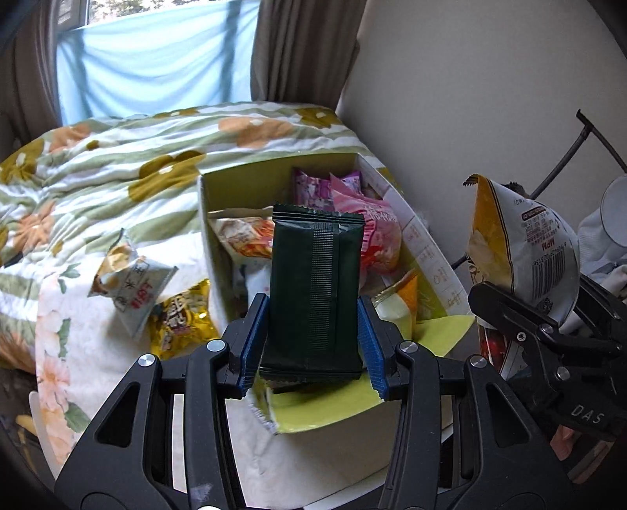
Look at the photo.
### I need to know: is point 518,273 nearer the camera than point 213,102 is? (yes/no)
Yes.

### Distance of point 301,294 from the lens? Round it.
Estimated at 12 cm.

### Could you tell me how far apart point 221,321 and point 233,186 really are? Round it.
20 cm

